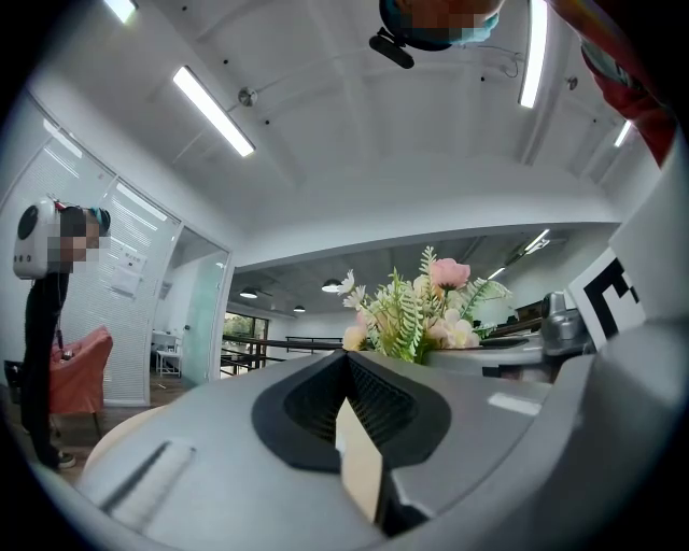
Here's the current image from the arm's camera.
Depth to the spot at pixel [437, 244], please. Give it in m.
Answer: 4.72
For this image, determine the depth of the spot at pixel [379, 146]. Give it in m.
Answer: 2.24
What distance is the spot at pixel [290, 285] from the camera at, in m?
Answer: 6.86
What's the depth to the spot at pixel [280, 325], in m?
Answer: 7.51
